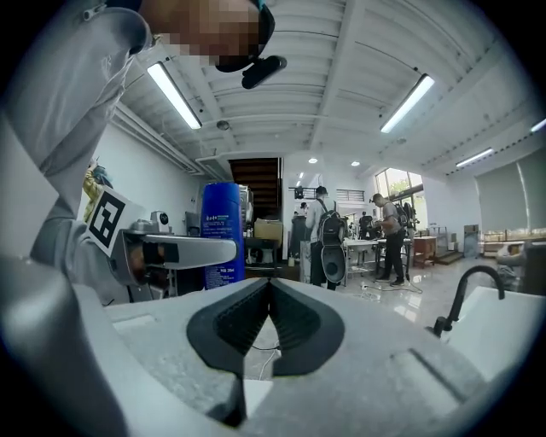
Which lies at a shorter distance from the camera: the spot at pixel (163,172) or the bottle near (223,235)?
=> The bottle near (223,235)
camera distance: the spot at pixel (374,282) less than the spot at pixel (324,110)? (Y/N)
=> N
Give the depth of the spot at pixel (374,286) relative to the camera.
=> 172 cm
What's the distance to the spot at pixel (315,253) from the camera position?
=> 165 cm
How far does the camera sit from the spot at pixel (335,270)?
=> 143 cm
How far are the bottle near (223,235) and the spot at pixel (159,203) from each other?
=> 332 cm
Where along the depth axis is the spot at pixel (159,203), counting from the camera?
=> 235 cm
